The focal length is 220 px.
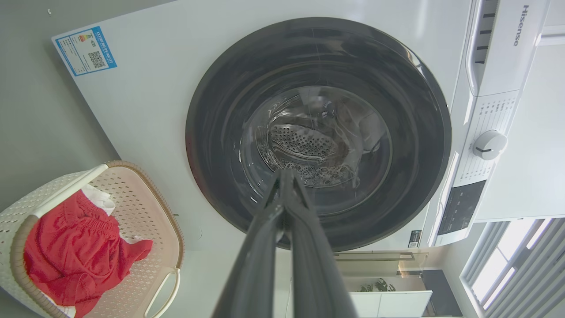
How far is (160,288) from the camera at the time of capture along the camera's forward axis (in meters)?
0.446

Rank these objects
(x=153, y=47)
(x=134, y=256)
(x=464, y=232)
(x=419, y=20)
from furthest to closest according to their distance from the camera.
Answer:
(x=464, y=232) > (x=134, y=256) > (x=153, y=47) > (x=419, y=20)

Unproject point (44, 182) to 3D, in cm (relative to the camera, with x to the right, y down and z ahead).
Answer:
(-42.0, 2.3, 35.5)

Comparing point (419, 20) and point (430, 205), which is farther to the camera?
point (430, 205)

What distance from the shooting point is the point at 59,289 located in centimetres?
31.8

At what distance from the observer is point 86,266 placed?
1.171 ft

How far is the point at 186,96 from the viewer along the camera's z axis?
1.319 feet

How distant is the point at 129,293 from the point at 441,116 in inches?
26.39

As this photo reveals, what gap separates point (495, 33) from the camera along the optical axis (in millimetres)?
309

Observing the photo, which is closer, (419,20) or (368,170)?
(419,20)

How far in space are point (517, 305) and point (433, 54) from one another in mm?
2646

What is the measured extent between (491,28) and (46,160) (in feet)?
2.525

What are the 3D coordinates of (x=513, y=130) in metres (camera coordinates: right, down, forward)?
(0.464, -0.079, 0.409)

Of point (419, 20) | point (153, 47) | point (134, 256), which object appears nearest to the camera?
point (419, 20)

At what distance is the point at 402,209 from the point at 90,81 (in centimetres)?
68.2

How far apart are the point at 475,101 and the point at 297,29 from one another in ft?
1.098

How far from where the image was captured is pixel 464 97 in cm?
35.5

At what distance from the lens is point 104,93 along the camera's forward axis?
421 mm

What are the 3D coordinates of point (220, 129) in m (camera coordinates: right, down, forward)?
(-0.121, -0.076, 0.410)

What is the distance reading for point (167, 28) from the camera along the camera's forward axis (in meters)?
0.351

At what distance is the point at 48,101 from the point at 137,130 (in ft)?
0.497

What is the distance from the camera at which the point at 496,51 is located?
1.066 ft

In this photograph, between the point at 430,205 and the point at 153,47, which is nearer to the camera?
the point at 153,47
